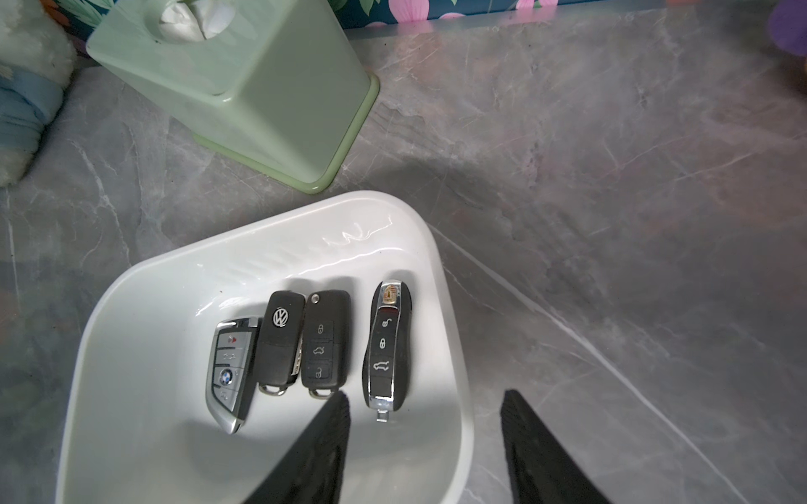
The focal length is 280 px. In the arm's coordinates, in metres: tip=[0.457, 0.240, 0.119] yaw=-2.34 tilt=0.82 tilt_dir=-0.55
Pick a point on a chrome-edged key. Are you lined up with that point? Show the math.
Chrome-edged key: at (386, 348)
Going straight down, the gripper lands at: (451, 378)
Gap right in the image ≈ -0.039 m
Gap up in the image ≈ 0.018 m
Image right, in the arm's axes = (cos(yaw), sin(yaw)) = (cos(-2.34), sin(-2.34)) = (-0.696, -0.718)
Image up, in the arm's axes = (-sin(yaw), cos(yaw)) = (0.718, -0.696)
Move = gap right × image right + gap up × image up = -0.039 × (-0.696, -0.718) + 0.018 × (0.718, -0.696) = (0.040, 0.015) m
Target = tip + move = (0.457, 0.240) + (0.040, 0.015) = (0.497, 0.255) m
Distance to move = √(0.040² + 0.015²) = 0.043 m
Lined up (within 0.02 m)? 0.043 ≥ 0.02, so no
